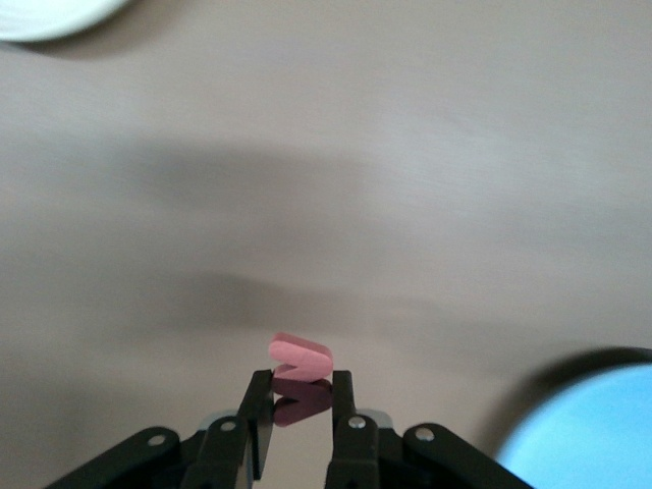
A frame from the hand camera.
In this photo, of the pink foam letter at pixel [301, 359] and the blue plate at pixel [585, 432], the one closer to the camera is the pink foam letter.
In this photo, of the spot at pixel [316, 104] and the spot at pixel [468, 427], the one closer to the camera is the spot at pixel [316, 104].
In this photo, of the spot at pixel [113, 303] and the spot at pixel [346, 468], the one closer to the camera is the spot at pixel [346, 468].
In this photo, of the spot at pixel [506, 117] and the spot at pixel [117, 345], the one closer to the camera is the spot at pixel [506, 117].
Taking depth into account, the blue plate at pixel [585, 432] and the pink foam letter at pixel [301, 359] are 23 centimeters apart.
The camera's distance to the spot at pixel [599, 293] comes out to 25 centimeters.
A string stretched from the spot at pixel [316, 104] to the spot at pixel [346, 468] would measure 19 centimeters.
